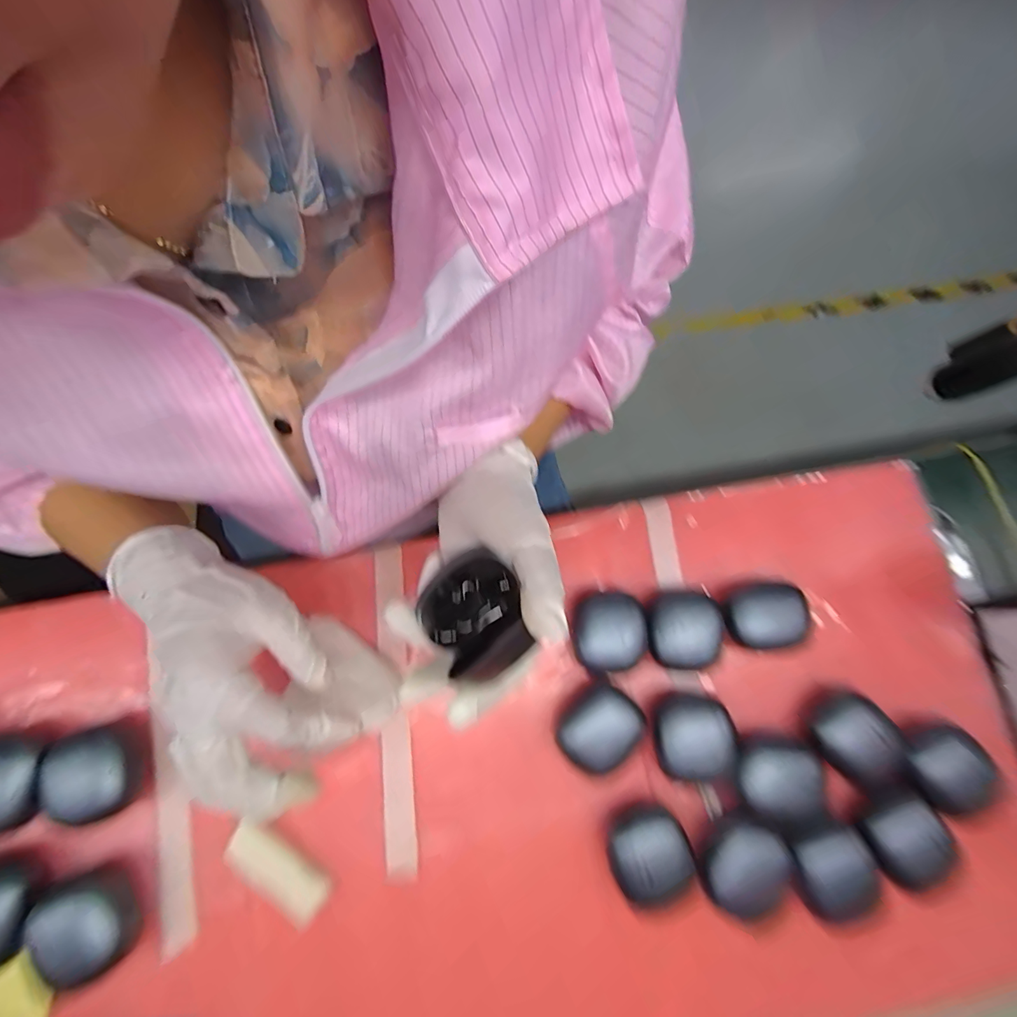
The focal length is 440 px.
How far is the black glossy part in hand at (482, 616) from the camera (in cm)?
22.9
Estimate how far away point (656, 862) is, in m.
0.260
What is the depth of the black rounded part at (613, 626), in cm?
30.1
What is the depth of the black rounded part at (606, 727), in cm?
28.8
